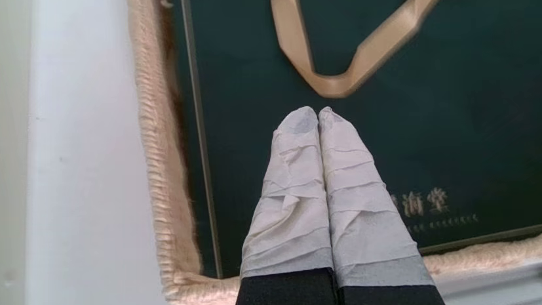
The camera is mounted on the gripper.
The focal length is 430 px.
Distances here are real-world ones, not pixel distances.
Measured point to point, the spot at (299, 77) and the spot at (326, 49) are 0.033 meters apart.
In camera coordinates, the spot at (424, 161) has a depth of 0.345 meters.
Taking depth into account, the spot at (424, 161) and the spot at (55, 226) are 0.291 meters apart.
The spot at (118, 140) sits 0.351 meters from the camera.
distance from the spot at (489, 89) to the spot at (118, 140) is roughly 0.316 meters
The estimated depth of the spot at (87, 16) from the camera is 0.384 meters.
